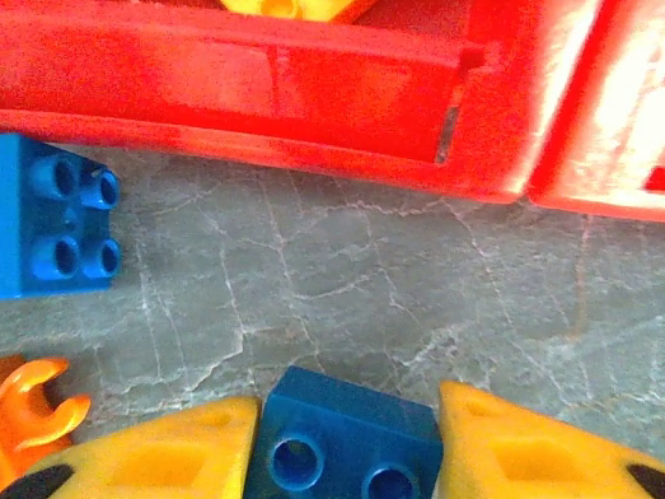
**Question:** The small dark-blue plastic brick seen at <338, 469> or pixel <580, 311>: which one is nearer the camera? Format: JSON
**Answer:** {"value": "small dark-blue plastic brick seen at <338, 469>"}

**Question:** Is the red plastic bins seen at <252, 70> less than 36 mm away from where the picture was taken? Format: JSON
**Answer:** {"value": false}

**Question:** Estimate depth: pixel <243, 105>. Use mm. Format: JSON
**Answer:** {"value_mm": 87}

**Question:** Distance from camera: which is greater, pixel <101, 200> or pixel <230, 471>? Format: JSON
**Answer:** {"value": "pixel <101, 200>"}

